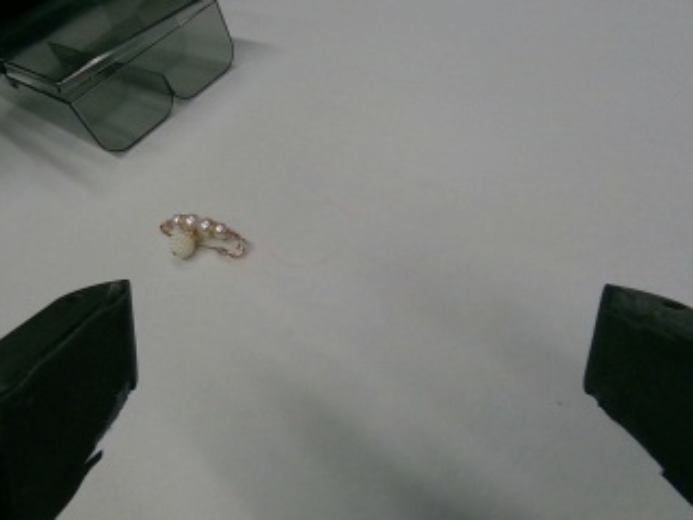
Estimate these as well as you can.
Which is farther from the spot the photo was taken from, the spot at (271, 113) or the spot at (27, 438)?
spot at (271, 113)
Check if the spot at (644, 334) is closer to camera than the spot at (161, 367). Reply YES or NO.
YES
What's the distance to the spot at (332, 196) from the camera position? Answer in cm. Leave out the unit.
22.8
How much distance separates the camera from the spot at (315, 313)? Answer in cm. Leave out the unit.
18.8
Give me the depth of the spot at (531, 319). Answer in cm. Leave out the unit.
16.8
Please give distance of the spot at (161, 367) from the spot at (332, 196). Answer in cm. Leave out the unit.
10.9
